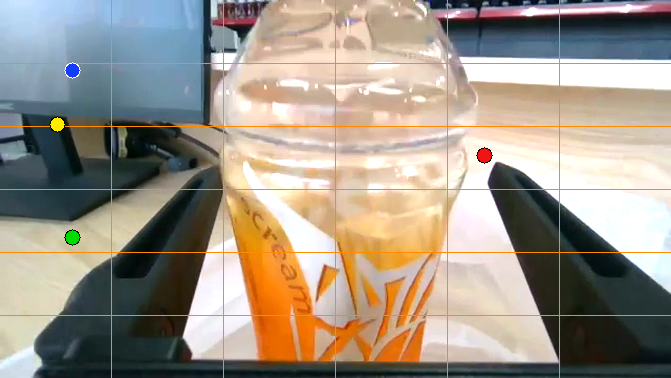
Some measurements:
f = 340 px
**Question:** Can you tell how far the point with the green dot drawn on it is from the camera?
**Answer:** about 34.1 cm

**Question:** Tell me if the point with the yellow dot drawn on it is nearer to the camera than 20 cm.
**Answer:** no

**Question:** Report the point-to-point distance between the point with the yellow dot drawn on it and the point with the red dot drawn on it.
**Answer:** about 53.1 cm

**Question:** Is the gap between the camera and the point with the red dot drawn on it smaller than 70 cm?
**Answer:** yes

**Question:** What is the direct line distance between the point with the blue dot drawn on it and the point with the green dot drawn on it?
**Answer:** about 17.5 cm

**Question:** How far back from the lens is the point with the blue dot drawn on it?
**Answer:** about 35.7 cm

